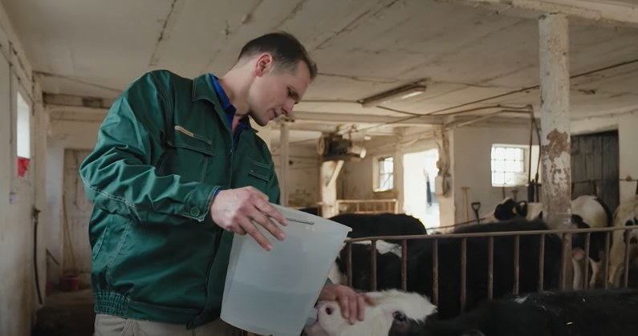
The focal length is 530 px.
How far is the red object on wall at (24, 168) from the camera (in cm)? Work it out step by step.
Endpoints: (24, 157), (21, 177)
Actual span ~ 17.3 cm
Apparent span = sqrt((24 - 21)**2 + (177 - 157)**2) = 20 px
Depth = focal length * actual span / apparent span = 530 * 17.3 / 20 = 458.4 cm
